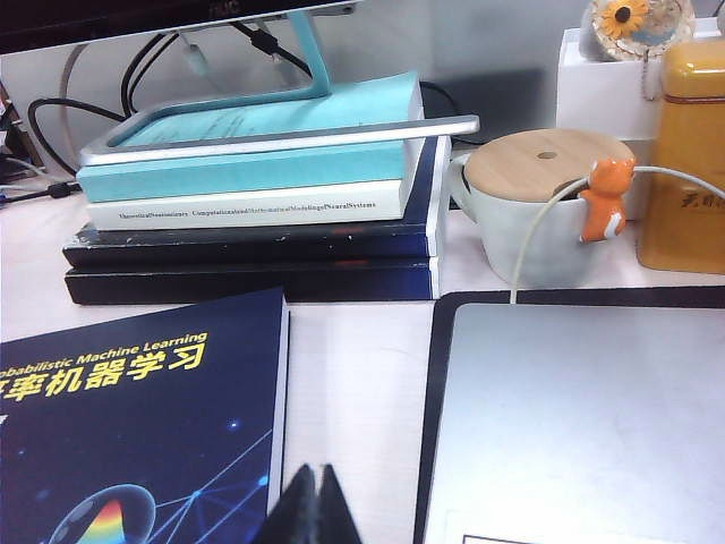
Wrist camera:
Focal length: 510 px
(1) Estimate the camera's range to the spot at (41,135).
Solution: around 580 mm
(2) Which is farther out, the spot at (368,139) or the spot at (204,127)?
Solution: the spot at (204,127)
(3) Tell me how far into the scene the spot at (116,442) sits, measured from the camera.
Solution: around 262 mm
